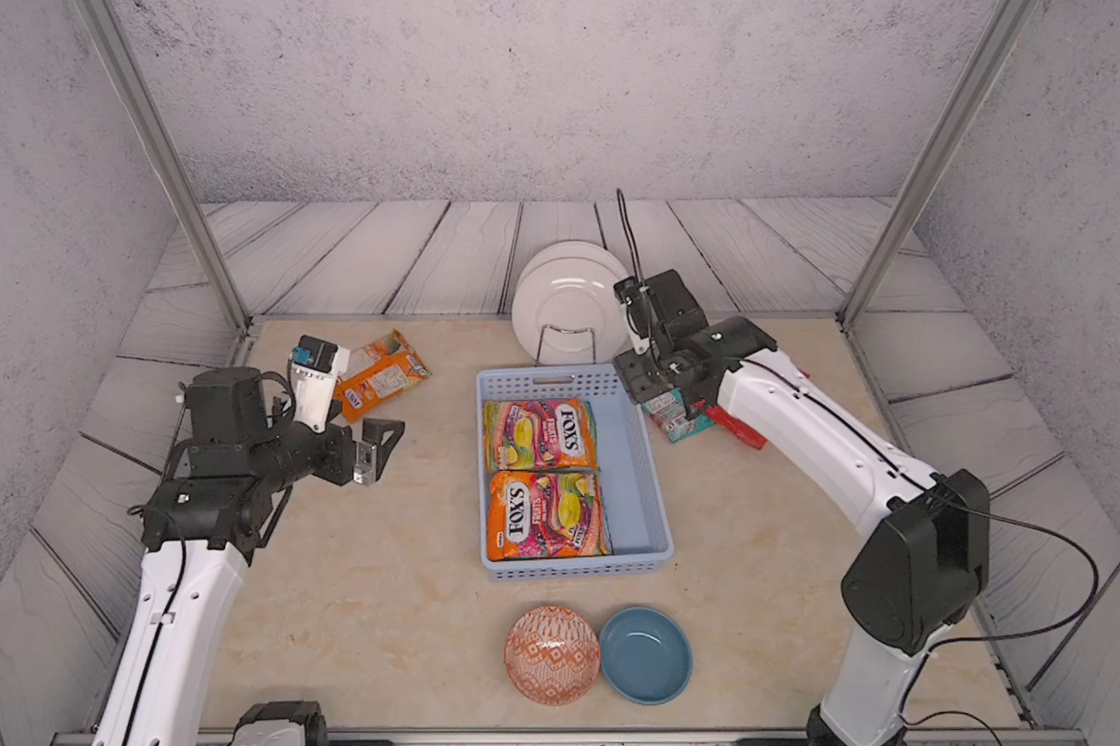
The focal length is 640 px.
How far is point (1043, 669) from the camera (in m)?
0.828
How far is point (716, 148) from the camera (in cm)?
100.4
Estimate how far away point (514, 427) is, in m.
1.027
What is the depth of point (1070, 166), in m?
0.783
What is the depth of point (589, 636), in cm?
80.8
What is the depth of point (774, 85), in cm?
93.2
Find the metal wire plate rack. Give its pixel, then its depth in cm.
(548, 327), 104.3 cm
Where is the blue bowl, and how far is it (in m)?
(646, 654), 0.827 m
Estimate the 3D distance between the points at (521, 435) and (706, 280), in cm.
48.1
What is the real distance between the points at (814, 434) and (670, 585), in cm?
44.3
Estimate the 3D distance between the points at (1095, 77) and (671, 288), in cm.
57.1
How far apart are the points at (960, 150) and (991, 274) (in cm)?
20.3
